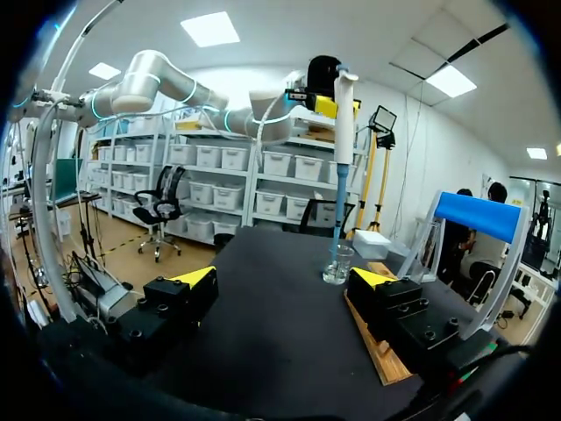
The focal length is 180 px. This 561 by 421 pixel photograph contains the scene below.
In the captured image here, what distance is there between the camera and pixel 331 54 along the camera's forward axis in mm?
1705

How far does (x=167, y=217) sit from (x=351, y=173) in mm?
1902

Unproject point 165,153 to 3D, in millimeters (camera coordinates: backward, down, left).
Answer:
(-1920, -654, 1497)

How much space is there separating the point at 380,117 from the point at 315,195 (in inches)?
41.40

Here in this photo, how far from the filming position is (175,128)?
6.350 feet

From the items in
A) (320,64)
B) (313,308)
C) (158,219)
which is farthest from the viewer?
(158,219)

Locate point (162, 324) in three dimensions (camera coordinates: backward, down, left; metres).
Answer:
(-0.047, 0.045, 0.046)

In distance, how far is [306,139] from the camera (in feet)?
5.875

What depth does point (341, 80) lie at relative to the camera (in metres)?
0.190

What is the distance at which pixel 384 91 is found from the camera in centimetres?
209.5

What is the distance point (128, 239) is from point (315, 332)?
255.9 cm

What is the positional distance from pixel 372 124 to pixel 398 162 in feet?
3.450

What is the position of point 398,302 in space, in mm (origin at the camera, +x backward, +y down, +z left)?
(-63, 44, -52)

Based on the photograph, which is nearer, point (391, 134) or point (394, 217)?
point (391, 134)

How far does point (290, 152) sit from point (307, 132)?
0.319 meters

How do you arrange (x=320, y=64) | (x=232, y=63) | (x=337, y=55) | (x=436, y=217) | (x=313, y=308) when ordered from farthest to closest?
1. (x=232, y=63)
2. (x=337, y=55)
3. (x=436, y=217)
4. (x=313, y=308)
5. (x=320, y=64)

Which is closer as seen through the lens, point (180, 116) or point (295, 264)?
point (295, 264)

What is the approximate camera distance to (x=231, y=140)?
2246 mm

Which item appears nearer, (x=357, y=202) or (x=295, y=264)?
(x=295, y=264)

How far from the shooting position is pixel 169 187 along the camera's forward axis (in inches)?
66.54

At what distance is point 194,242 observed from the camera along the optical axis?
2.157m

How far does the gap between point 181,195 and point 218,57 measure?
2042 mm

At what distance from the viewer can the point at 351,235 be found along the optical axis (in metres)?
1.825
